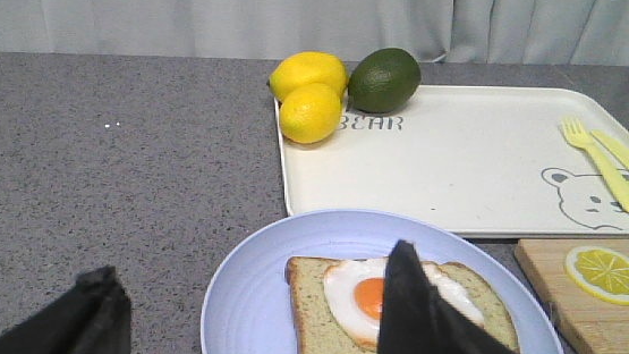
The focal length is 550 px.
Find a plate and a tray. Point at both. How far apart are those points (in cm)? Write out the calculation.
Plate: at (247, 329), depth: about 37.2 cm
Tray: at (472, 160), depth: about 56.1 cm
Difference in the image plane: about 25.0 cm
Depth difference = 56.1 - 37.2 = 18.9 cm
Total distance = sqrt(difference in the image plane^2 + depth difference^2) = sqrt(25.0^2 + 18.9^2) = 31.3 cm
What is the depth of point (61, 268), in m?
0.421
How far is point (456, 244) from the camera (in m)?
0.417
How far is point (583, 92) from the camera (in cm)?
70.6
